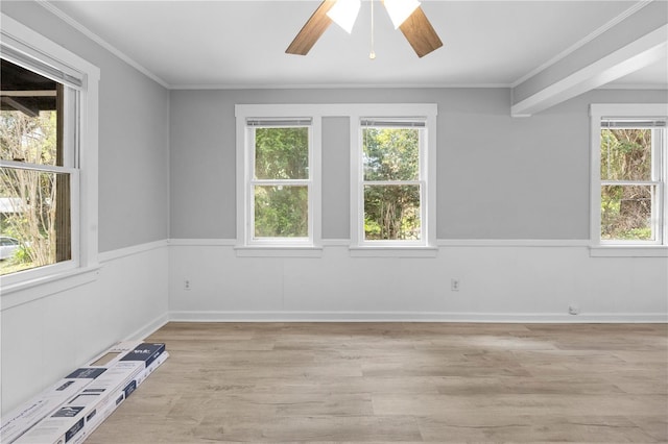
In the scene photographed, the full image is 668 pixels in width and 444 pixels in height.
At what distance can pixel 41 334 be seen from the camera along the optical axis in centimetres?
244

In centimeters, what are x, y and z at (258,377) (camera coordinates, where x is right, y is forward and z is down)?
(-55, 281, 113)

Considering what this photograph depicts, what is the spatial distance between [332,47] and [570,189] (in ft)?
9.57

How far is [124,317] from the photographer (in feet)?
11.2

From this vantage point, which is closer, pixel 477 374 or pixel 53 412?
pixel 53 412

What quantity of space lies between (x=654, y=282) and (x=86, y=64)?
18.7 ft

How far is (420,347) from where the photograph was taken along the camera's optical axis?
11.1ft

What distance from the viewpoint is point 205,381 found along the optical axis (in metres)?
2.75

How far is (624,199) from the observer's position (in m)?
4.22

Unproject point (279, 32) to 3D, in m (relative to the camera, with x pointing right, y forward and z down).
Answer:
(-0.41, 2.90, -1.42)

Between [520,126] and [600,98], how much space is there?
2.95 ft

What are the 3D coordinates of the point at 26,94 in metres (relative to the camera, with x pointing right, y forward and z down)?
(-1.94, 2.44, -0.81)

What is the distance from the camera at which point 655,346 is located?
345 cm

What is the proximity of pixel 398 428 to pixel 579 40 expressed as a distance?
3.13m

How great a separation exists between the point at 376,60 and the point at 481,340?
2.74 meters

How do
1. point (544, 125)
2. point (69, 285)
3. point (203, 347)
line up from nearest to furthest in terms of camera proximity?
point (69, 285), point (203, 347), point (544, 125)

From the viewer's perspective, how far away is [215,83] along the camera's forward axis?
4109 millimetres

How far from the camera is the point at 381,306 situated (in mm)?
4184

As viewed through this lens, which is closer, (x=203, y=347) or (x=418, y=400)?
(x=418, y=400)

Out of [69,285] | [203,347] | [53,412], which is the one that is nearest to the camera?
[53,412]

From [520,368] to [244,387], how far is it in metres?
2.07

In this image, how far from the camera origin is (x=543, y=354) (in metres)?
3.25

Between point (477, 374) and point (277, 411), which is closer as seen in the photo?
point (277, 411)
